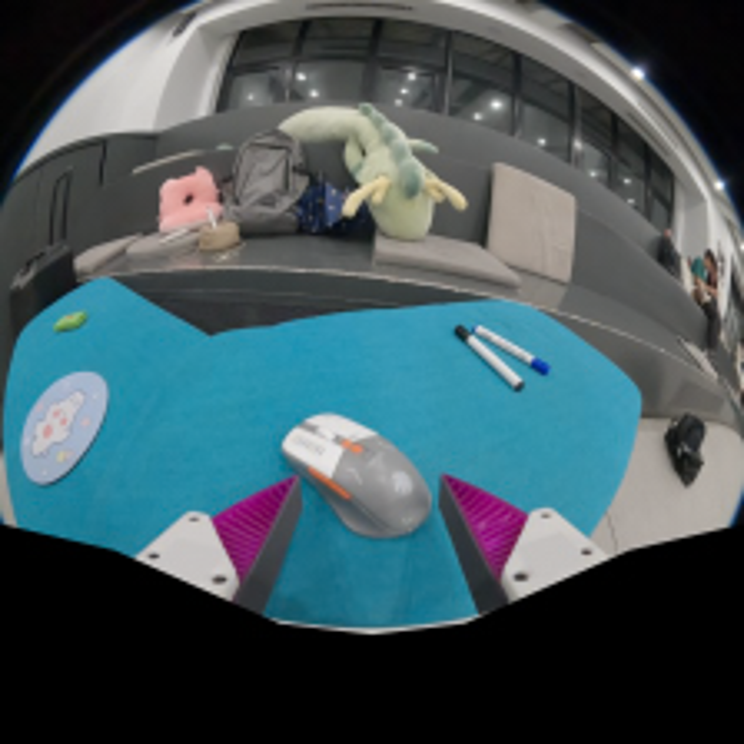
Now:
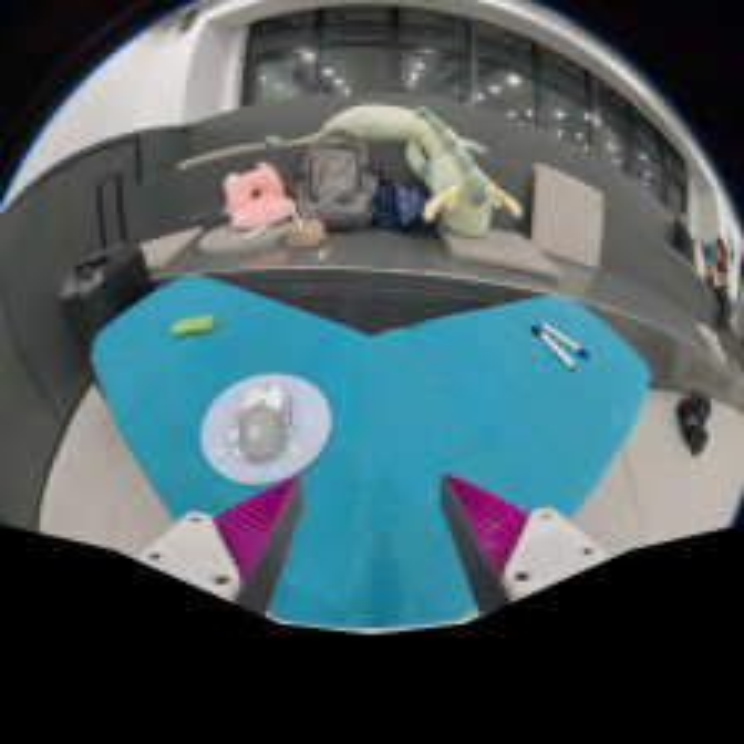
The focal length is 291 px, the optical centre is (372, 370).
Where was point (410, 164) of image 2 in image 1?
[346, 164]
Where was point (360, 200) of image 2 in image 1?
[284, 202]
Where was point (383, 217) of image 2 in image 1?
[310, 221]
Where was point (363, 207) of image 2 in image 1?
[286, 209]
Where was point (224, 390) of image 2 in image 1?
[51, 384]
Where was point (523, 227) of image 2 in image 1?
[479, 235]
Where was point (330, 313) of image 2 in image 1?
[223, 323]
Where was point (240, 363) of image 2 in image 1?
[76, 359]
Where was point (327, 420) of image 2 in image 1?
[93, 429]
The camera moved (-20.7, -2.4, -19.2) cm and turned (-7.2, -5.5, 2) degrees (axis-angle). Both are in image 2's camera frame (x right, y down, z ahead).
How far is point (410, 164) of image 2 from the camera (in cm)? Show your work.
In image 1: (346, 164)
Lens distortion: too large to triangulate
Estimated depth ≈ 101.4 cm
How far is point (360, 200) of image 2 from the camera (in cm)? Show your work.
In image 1: (284, 202)
Lens distortion: too large to triangulate
Estimated depth ≈ 103.2 cm
